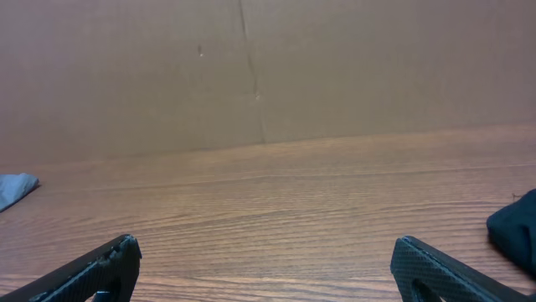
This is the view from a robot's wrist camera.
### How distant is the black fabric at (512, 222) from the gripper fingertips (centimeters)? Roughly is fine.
The fingertips are 33cm from the black fabric at (512, 222).

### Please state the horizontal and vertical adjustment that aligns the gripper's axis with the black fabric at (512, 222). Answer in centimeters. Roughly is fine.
Aligning the claw with the black fabric at (512, 222) in the gripper's frame takes 26cm to the right and 12cm down.

